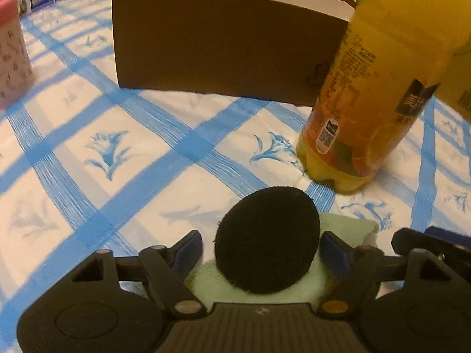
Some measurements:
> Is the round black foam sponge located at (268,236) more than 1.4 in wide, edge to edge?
Yes.
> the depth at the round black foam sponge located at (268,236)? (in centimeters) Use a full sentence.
The camera sees the round black foam sponge located at (268,236) at a depth of 14.1 cm.
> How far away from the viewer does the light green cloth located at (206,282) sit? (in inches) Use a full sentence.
In this image, the depth of the light green cloth located at (206,282) is roughly 5.4 in.
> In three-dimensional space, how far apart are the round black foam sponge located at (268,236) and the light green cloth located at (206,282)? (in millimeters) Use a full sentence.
The vector from the round black foam sponge located at (268,236) to the light green cloth located at (206,282) has a length of 47 mm.
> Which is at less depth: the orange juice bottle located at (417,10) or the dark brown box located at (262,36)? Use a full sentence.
When the orange juice bottle located at (417,10) and the dark brown box located at (262,36) are compared by distance to the camera, the closer is the orange juice bottle.
